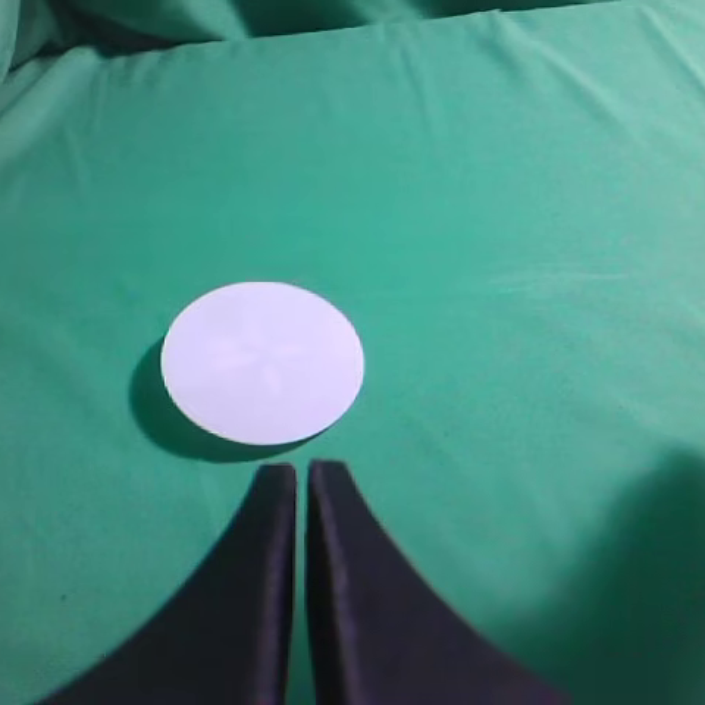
Quick one: is the pale round plate under 30cm wide?
A) Yes
B) No
=> A
